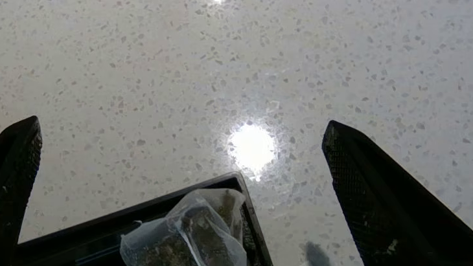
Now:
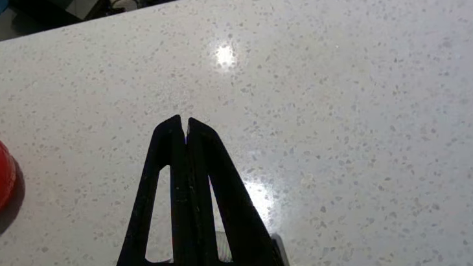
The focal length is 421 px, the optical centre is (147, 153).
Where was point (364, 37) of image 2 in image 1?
out of view
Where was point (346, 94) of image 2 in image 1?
[315, 5]
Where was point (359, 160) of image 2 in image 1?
[333, 80]
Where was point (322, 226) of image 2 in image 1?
[292, 159]
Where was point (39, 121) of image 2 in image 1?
out of view
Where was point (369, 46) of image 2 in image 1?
out of view
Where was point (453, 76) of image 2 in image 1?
out of view
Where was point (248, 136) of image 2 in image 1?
[206, 65]
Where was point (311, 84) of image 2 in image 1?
out of view
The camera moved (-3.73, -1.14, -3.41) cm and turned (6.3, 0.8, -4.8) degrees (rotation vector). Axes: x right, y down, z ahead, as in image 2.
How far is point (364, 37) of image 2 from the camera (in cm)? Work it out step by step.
In image 1: out of view, so can't triangulate
Depth: about 30.6 cm
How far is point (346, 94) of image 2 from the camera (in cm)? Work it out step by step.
In image 1: (315, 5)
Lens distortion: small
With the camera's turn undone = (315, 5) rotated by (-6.3, -0.8, 4.8) degrees = (313, 69)
Disparity in x = 313 - 346 = -33 px
Pixels from centre = 313 - 147 = 166 px
Depth = (focal length * move right - pixels from centre * move ahead) / disparity = (421 * (-3.73) - 166 * (-3.41)) / (-33) = (-1570.33 - (-566.06)) / (-33) = -1004.27 / (-33) = 30.4 cm
